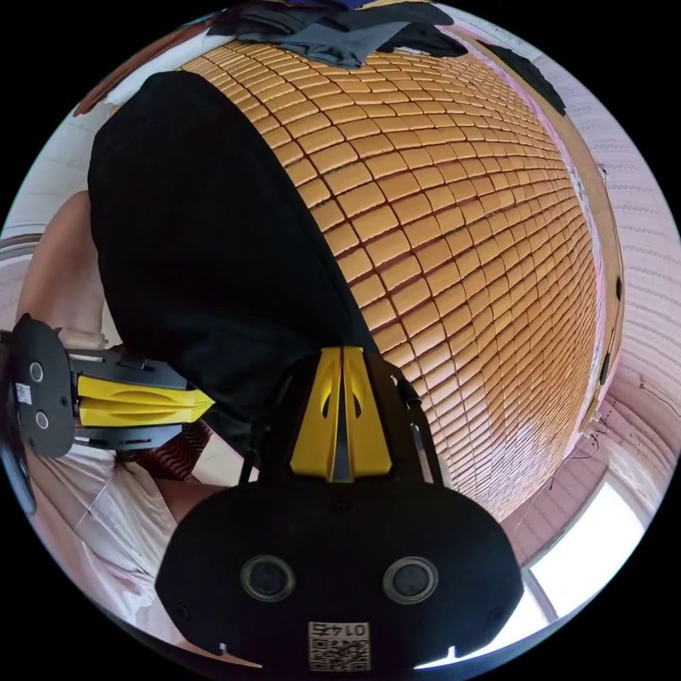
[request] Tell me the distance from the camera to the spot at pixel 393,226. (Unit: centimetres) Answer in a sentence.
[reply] The spot at pixel 393,226 has a depth from the camera of 15.5cm.
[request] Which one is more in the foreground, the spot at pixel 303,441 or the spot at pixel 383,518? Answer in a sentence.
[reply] In this photo, of the spot at pixel 303,441 and the spot at pixel 383,518, the one closer to the camera is the spot at pixel 383,518.
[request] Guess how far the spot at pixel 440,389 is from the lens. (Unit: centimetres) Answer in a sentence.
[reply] By my estimate, the spot at pixel 440,389 is 21.6cm from the camera.
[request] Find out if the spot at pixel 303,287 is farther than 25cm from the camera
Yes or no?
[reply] No.
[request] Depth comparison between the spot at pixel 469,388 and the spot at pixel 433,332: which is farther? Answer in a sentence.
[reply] From the camera's viewpoint, the farther of the spot at pixel 469,388 and the spot at pixel 433,332 is the spot at pixel 469,388.
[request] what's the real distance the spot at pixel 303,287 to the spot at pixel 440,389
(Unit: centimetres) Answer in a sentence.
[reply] Taking depth into account, the spot at pixel 303,287 and the spot at pixel 440,389 are 18.5cm apart.
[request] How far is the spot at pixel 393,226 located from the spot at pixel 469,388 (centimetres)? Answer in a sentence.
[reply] The distance separating the spot at pixel 393,226 and the spot at pixel 469,388 is roughly 21.4cm.
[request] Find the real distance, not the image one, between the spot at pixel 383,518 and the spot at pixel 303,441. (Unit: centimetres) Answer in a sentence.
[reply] The straight-line distance between the spot at pixel 383,518 and the spot at pixel 303,441 is 3.8cm.
